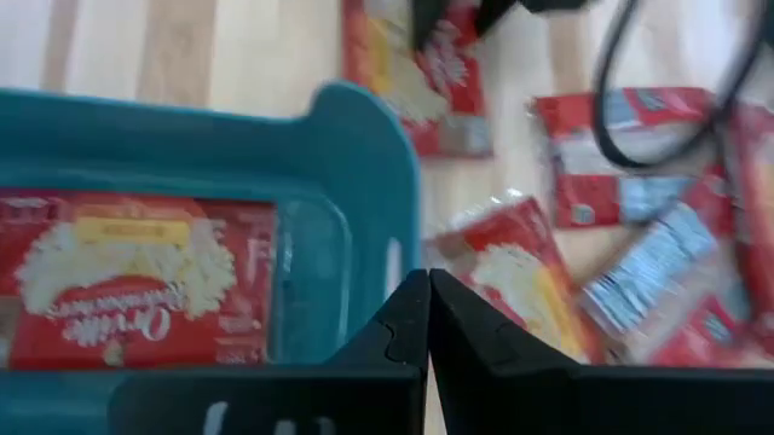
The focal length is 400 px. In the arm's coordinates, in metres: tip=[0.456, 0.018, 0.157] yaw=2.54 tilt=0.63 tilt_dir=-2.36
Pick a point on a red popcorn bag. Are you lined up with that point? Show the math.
Red popcorn bag: pixel (426, 83)
Spot straight below the gripper: (378, 309)
Error right in the picture ≈ 0.036 m
Error up in the picture ≈ 0.168 m
Picture right, in the arm's axes = (cos(yaw), sin(yaw)) = (cos(2.54), sin(2.54)) = (-0.824, 0.566)
Picture up, in the arm's axes = (-sin(yaw), cos(yaw)) = (-0.566, -0.824)
Move = error right · picture right + error up · picture up = 0.036 · (-0.824, 0.566) + 0.168 · (-0.566, -0.824) = (-0.125, -0.118) m
Target = tip + move = (0.456, 0.018) + (-0.125, -0.118) = (0.331, -0.100) m
Distance to move = √((-0.125)² + (-0.118)²) = 0.172 m
Lined up (within 0.02 m)? 0.172 ≥ 0.02, so no
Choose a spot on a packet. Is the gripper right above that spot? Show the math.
Packet: pixel (136, 271)
Spot straight below the gripper: (378, 309)
Error right in the picture ≈ -0.141 m
Error up in the picture ≈ 0.021 m
Picture right, in the arm's axes = (cos(yaw), sin(yaw)) = (cos(2.54), sin(2.54)) = (-0.824, 0.566)
Picture up, in the arm's axes = (-sin(yaw), cos(yaw)) = (-0.566, -0.824)
Move = error right · picture right + error up · picture up = -0.141 · (-0.824, 0.566) + 0.021 · (-0.566, -0.824) = (0.104, -0.097) m
Target = tip + move = (0.456, 0.018) + (0.104, -0.097) = (0.560, -0.079) m
Distance to move = √(0.104² + (-0.097)²) = 0.142 m
Lined up (within 0.02 m)? 0.142 ≥ 0.02, so no
